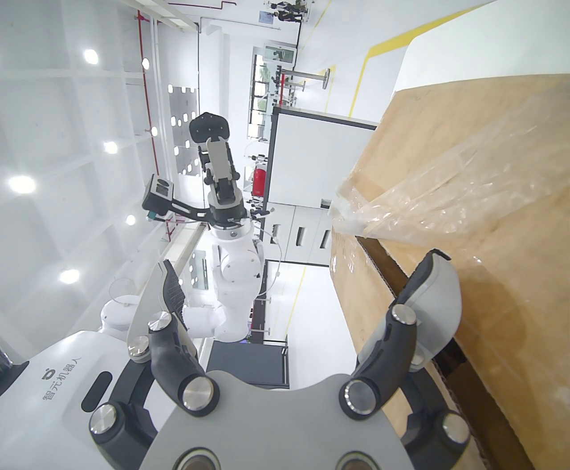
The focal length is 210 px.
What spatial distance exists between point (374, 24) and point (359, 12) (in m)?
0.556

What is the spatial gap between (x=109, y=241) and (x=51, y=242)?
110.1 cm

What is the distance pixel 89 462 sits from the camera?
0.265 m

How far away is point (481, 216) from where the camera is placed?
0.098 meters

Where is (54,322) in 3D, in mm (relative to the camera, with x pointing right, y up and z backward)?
(-3720, -1366, -3325)

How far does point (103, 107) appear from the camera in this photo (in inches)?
151.09

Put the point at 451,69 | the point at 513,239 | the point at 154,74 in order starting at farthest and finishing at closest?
the point at 154,74
the point at 451,69
the point at 513,239

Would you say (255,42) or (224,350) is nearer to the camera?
(224,350)

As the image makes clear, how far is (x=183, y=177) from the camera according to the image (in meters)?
6.152

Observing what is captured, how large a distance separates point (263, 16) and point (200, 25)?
1352 millimetres

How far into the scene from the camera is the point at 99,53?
137.03 inches

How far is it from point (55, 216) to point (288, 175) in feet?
14.248

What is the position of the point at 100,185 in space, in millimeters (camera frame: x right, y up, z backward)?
(-3476, 990, -3998)

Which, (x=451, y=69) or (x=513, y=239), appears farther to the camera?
(x=451, y=69)

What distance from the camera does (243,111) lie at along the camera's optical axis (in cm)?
512.8

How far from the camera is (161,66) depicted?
4.725m

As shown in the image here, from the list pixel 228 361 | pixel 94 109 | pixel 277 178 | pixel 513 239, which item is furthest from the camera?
pixel 94 109

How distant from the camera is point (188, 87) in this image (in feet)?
16.287

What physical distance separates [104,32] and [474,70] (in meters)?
5.883

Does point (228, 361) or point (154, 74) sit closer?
point (228, 361)

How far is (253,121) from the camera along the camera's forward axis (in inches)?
205.70

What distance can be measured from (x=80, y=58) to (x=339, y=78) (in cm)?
424.2

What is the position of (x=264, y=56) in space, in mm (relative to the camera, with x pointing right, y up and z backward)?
(-404, 3980, -4575)
